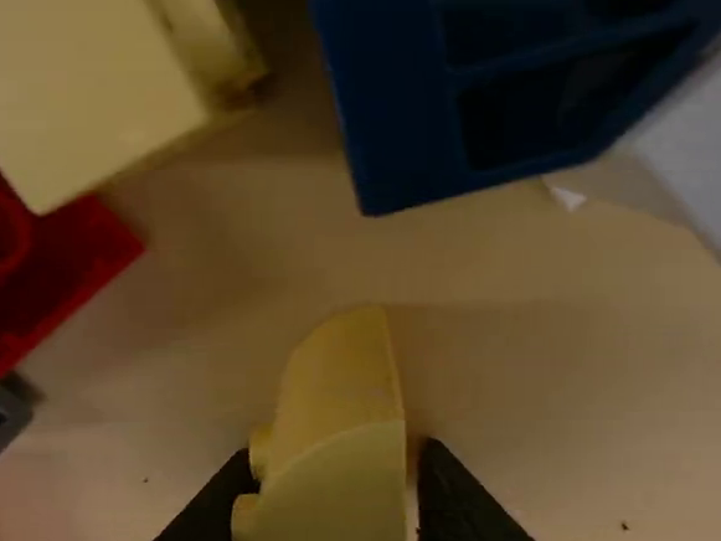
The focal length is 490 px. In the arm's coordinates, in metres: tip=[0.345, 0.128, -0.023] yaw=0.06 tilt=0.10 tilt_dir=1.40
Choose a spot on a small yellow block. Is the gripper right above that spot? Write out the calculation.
Small yellow block: at (338, 500)
Spot straight below the gripper: (338, 469)
Gap right in the image ≈ -0.001 m
Gap up in the image ≈ 0.017 m (measured in the arm's xy plane; from this camera angle, the point appears below the landing spot)
Image right, in the arm's axes = (cos(yaw), sin(yaw)) = (cos(0.06), sin(0.06)) = (0.998, 0.060)
Image up, in the arm's axes = (-sin(yaw), cos(yaw)) = (-0.060, 0.998)
Move = gap right × image right + gap up × image up = -0.001 × (0.998, 0.060) + 0.017 × (-0.060, 0.998) = (-0.002, 0.017) m
Goal = tip + move = (0.345, 0.128) + (-0.002, 0.017) = (0.343, 0.145) m
Length of the move = √((-0.002)² + 0.017²) = 0.017 m
Lined up (within 0.02 m)? 0.017 < 0.02, so yes
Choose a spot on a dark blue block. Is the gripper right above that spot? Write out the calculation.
Dark blue block: at (406, 116)
Spot straight below the gripper: (338, 469)
Gap right in the image ≈ 0.004 m
Gap up in the image ≈ 0.065 m
Image right, in the arm's axes = (cos(yaw), sin(yaw)) = (cos(0.06), sin(0.06)) = (0.998, 0.060)
Image up, in the arm's axes = (-sin(yaw), cos(yaw)) = (-0.060, 0.998)
Move = gap right × image right + gap up × image up = 0.004 × (0.998, 0.060) + 0.065 × (-0.060, 0.998) = (0.000, 0.065) m
Goal = tip + move = (0.345, 0.128) + (0.000, 0.065) = (0.345, 0.193) m
Length of the move = √(0.000² + 0.065²) = 0.065 m
Lined up (within 0.02 m)? 0.065 ≥ 0.02, so no
